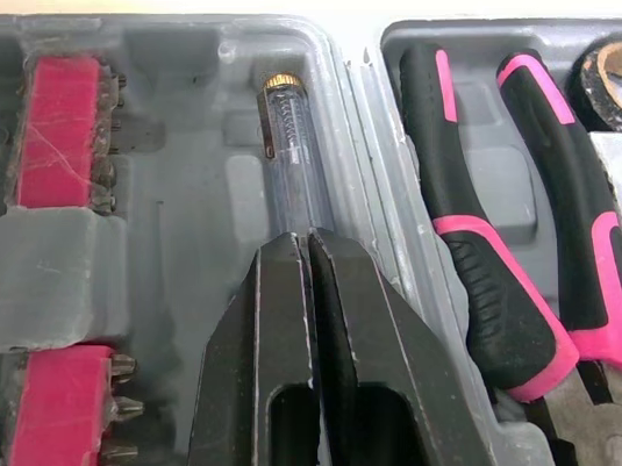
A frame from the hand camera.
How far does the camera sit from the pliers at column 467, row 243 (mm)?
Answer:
The depth is 107 millimeters.
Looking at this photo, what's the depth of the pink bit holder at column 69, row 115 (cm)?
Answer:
It's 11.4 centimeters away.
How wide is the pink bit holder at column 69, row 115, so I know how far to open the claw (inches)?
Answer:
Somewhere near 0.8 inches.
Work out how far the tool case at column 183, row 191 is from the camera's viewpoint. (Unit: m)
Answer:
Estimated at 0.118 meters.
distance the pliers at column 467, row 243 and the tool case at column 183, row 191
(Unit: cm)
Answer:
roughly 7.1 centimeters
